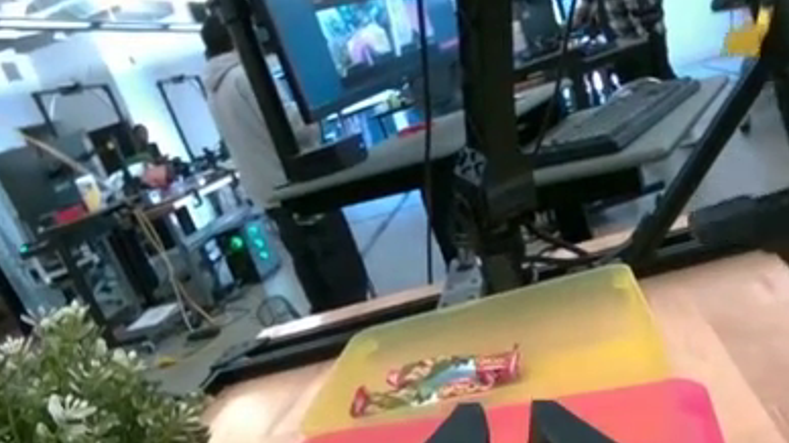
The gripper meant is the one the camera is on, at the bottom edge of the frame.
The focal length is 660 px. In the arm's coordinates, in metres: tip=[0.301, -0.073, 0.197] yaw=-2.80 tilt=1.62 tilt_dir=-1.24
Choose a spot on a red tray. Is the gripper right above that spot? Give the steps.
Red tray: pixel (509, 423)
Going straight down, the gripper lands: below the picture
Gap right in the picture ~ -0.007 m
Gap up in the picture ~ 0.260 m
Picture right, in the arm's axes = (cos(yaw), sin(yaw)) = (cos(-2.80), sin(-2.80)) = (-0.942, -0.335)
Picture up, in the arm's axes = (-sin(yaw), cos(yaw)) = (0.335, -0.942)
Move = gap right * picture right + gap up * picture up = -0.007 * (-0.942, -0.335) + 0.260 * (0.335, -0.942) = (0.094, -0.243) m
Target = tip + move = (0.301, -0.073) + (0.094, -0.243) = (0.395, -0.316) m
Distance to move = sqrt(0.094**2 + (-0.243)**2) = 0.261 m
Lined up (within 0.02 m)? 0.261 >= 0.02, so no
